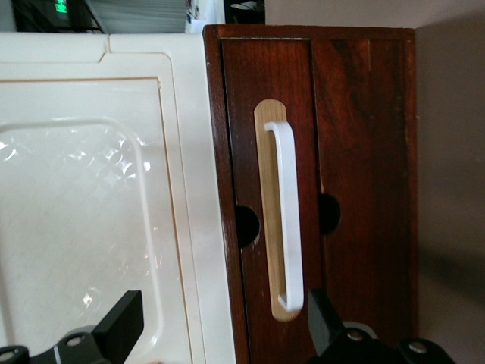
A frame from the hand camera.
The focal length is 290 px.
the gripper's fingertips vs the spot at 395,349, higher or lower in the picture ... Higher
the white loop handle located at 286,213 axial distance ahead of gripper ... 76 mm
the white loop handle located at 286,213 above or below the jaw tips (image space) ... Above
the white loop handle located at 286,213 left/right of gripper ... Right
